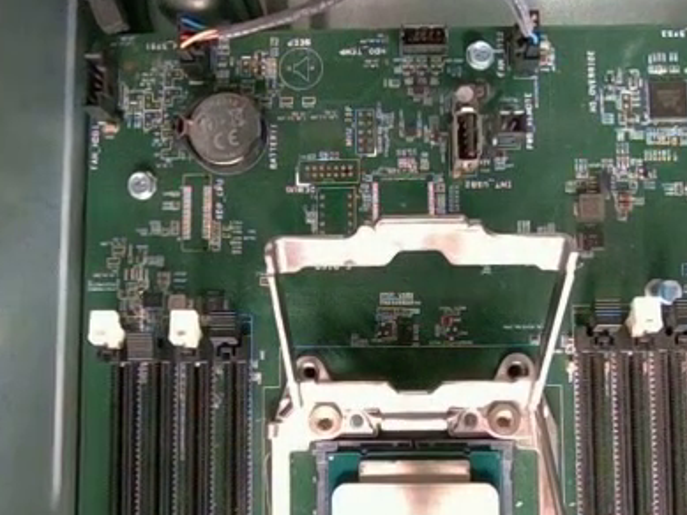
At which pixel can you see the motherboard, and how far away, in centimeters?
(334, 117), 19.7 centimeters

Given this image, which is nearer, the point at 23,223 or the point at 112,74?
the point at 23,223

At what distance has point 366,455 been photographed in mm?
180

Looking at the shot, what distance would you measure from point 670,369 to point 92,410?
0.154m

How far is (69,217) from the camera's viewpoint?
0.634 feet

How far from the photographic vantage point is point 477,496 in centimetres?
17.4

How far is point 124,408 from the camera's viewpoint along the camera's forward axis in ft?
0.610

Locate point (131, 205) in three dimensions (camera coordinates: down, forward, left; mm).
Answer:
(-14, 198, 59)

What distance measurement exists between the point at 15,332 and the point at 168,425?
45 millimetres

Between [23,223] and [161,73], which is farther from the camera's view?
[161,73]

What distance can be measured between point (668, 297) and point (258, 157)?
0.382ft

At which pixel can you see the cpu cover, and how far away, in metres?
(421, 246), 0.137 metres

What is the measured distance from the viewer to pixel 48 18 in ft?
0.610

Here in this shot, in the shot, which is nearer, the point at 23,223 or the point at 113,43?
the point at 23,223

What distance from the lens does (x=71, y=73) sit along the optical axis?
0.643 ft

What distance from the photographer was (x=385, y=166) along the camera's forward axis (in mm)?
194

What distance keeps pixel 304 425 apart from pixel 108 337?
2.14 inches

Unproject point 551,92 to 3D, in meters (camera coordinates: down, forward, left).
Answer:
(-0.046, 0.194, -0.058)

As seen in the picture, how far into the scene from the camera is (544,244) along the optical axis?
13.6 cm
